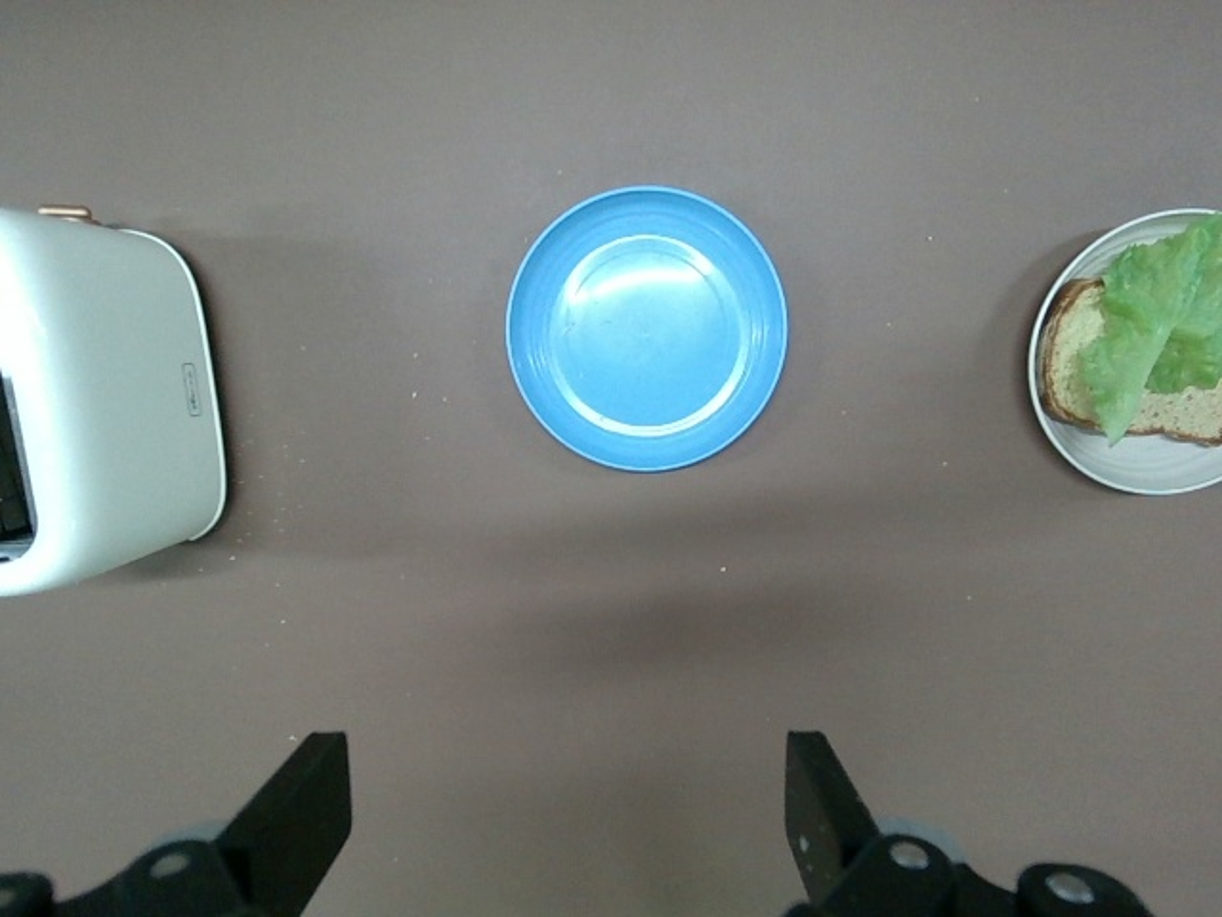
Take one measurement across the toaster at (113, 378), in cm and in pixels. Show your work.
True size ≈ 22.0 cm
Endpoints: (113, 228), (113, 568)
Size in pixels = 568 - 228 = 340 px
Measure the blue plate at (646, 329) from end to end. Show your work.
True size ≈ 20.0 cm
Endpoints: (646, 188), (646, 470)
Size in pixels = 470 - 188 = 282 px
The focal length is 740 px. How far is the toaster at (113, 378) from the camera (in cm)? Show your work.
Distance = focal length * true size / size in pixels = 740 * 22.0 / 340 = 47.9 cm
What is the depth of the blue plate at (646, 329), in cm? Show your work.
Distance = focal length * true size / size in pixels = 740 * 20.0 / 282 = 52.5 cm
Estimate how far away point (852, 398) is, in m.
0.55
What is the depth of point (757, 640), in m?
0.58
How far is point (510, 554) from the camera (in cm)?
57.9
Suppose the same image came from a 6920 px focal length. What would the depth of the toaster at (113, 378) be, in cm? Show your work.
Distance = focal length * true size / size in pixels = 6920 * 22.0 / 340 = 447.8 cm
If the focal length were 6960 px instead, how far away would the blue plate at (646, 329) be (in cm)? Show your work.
Distance = focal length * true size / size in pixels = 6960 * 20.0 / 282 = 493.6 cm
